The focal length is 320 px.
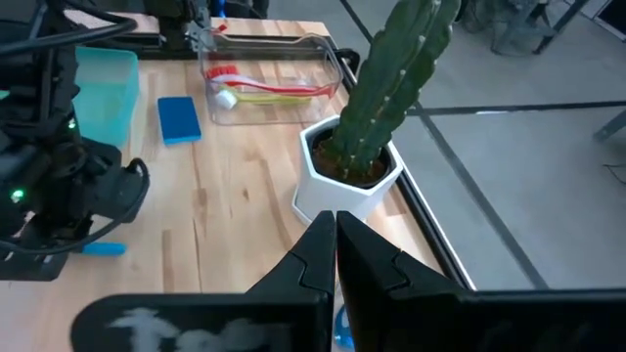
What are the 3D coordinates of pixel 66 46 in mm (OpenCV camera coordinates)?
(-189, -97, 243)

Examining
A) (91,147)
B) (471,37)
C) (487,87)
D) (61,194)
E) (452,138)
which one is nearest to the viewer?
(61,194)

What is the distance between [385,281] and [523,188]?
2.261m

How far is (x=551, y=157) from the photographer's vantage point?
85.25 inches

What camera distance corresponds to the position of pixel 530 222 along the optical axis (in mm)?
1762

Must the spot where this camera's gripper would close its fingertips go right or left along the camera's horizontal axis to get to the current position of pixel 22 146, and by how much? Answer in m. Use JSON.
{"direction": "left", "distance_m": 0.231}

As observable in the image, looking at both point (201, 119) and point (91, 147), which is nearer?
point (91, 147)

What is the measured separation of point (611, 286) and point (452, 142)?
1088 millimetres

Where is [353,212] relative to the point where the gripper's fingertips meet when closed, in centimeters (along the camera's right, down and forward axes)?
(4.6, 3.5, 31.7)

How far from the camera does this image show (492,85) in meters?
2.600

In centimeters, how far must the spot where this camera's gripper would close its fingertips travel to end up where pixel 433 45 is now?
25.2

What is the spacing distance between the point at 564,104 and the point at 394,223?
9.796 feet

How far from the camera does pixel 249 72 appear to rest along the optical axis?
711mm

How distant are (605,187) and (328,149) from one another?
255.0cm

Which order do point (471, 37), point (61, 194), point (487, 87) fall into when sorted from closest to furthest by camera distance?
point (61, 194)
point (487, 87)
point (471, 37)

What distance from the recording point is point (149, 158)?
0.520m

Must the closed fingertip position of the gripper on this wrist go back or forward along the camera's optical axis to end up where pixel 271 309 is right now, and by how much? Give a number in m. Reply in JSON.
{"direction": "back", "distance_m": 0.075}

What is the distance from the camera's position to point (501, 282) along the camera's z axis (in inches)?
58.83

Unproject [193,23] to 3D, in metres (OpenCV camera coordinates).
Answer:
(-0.257, -0.325, 0.690)

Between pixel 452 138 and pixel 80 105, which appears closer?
pixel 80 105

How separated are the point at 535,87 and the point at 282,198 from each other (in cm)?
307.2

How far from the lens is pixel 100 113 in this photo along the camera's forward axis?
55.3cm

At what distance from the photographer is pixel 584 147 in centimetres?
231.8

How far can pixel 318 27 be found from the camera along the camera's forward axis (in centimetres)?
90.1

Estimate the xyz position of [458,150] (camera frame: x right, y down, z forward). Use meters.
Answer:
(0.935, -0.145, 2.016)

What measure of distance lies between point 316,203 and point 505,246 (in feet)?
5.192

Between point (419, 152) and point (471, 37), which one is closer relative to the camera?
point (419, 152)
